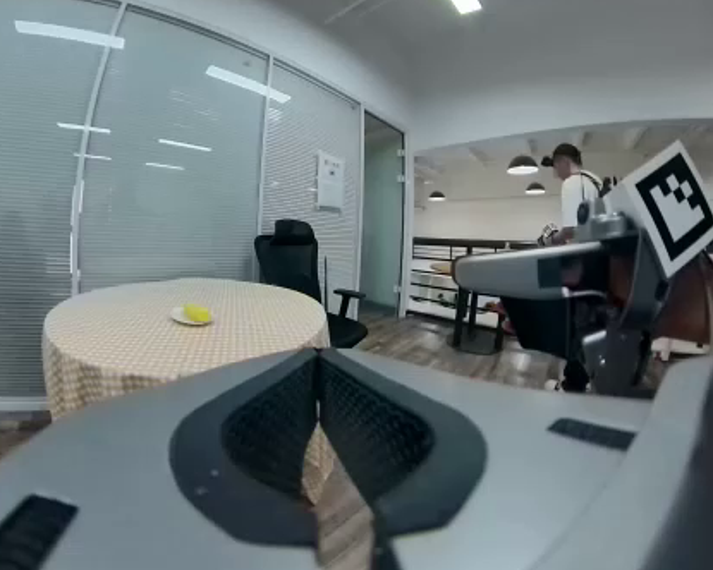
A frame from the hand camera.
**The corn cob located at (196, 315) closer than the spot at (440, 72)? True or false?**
true

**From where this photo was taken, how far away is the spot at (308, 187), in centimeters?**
I'd say 186.2 cm.

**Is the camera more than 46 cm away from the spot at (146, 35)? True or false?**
true

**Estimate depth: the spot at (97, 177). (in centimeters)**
Estimated at 80.3 cm.

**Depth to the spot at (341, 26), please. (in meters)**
It's 1.771 m away.

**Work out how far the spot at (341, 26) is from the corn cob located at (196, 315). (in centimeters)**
Around 285.8 cm, point to point.

